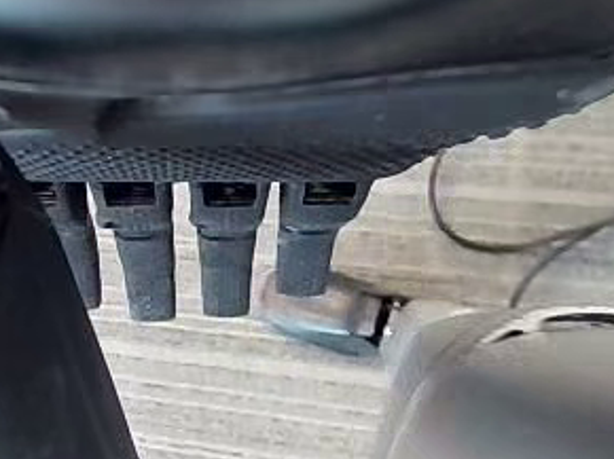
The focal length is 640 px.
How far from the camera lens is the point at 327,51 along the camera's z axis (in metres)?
0.06

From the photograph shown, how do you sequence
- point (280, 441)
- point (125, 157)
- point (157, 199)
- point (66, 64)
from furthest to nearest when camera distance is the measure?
point (280, 441), point (157, 199), point (125, 157), point (66, 64)

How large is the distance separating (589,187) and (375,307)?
0.719ft

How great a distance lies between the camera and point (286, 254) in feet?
0.51

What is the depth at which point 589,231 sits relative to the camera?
628 millimetres

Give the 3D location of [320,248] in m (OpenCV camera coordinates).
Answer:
(0.003, 0.004, 0.150)

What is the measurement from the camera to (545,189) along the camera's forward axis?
63.4 centimetres

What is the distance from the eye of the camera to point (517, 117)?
0.260 ft

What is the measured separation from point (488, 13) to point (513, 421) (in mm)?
121

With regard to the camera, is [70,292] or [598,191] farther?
[598,191]

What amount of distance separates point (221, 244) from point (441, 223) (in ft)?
1.65

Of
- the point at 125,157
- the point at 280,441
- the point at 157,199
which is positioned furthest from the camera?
the point at 280,441

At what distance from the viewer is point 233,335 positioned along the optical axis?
64.3 centimetres

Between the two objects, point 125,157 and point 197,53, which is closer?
point 197,53

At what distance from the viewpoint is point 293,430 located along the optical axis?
2.074 ft

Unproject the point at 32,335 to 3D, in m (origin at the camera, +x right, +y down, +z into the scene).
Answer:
(-0.026, 0.010, 0.058)

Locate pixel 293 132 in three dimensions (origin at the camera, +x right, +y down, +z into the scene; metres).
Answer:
(-0.002, -0.011, 0.076)

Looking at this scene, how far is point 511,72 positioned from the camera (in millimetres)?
72

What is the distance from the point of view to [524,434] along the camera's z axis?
155 mm

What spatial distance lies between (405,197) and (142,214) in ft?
1.71

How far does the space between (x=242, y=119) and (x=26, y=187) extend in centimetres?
2.5

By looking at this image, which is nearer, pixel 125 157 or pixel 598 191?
pixel 125 157
